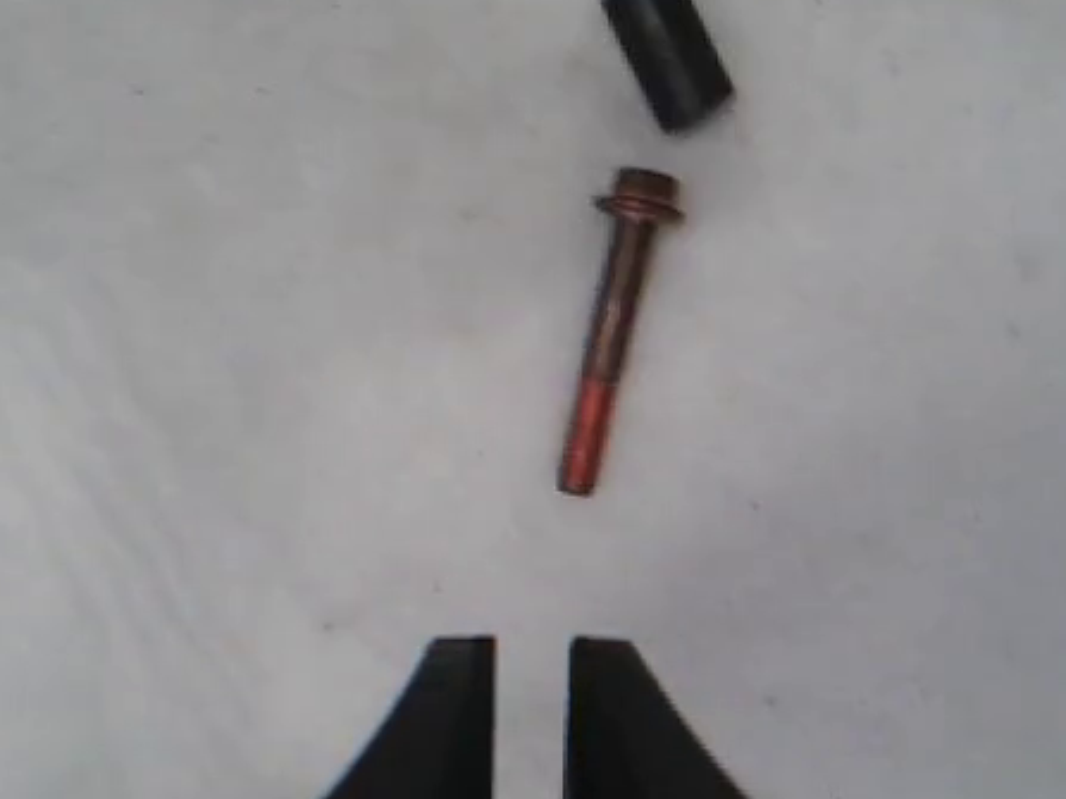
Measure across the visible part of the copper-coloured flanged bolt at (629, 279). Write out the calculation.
Actual size ≈ 6.6 cm
Opposite edges: (605, 451), (645, 170)
Size in pixels = √((645 − 605)² + (451 − 170)²) = 284 px
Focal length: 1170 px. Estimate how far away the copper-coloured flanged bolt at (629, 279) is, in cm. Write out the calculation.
Depth = focal length × actual size / size in pixels = 1170 × 6.6 / 284 = 27.2 cm
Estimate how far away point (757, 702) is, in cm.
27.9
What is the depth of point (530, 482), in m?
0.277
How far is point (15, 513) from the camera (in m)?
0.263
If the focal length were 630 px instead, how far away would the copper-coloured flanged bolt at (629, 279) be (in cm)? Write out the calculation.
Depth = focal length × actual size / size in pixels = 630 × 6.6 / 284 = 14.6 cm
